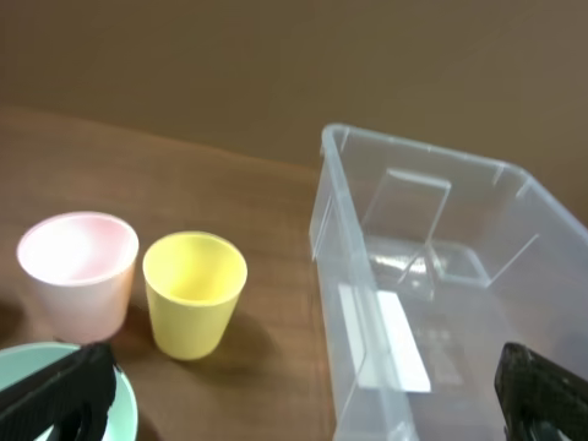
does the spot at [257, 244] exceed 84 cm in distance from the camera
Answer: no
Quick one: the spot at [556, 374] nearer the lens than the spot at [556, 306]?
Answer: yes
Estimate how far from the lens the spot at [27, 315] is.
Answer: 32.7 cm
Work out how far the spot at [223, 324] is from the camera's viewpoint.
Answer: 30.7 cm
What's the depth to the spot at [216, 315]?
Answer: 28.8 cm
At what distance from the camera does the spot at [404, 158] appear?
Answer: 47.9 cm
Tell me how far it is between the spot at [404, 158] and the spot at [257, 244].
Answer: 20.5 cm
